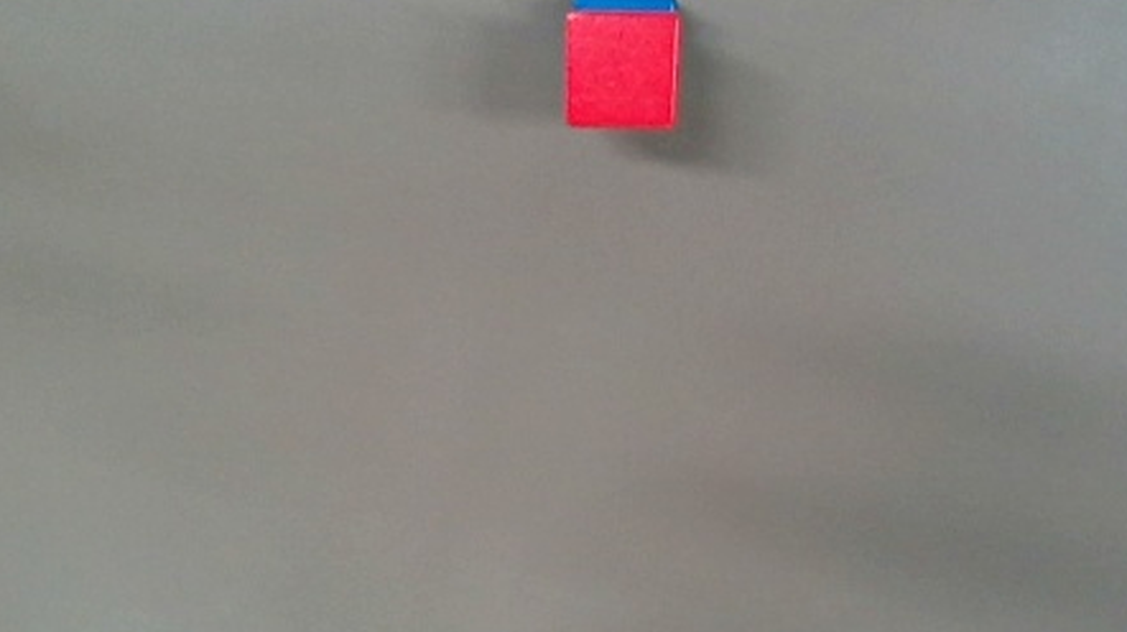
What's the z-distance of the red block from the camera? No need to be exact. Reply in plain English.
=> The estimated depth of the red block from the camera is 444 millimeters.
The red block — how wide is it in reality? No need to be exact. Reply in plain English.
=> The real width of the red block is roughly 49 millimeters.
i need the depth for the blue cube
No need to be exact. Reply in plain English.
=> The depth of the blue cube is 473 millimeters.
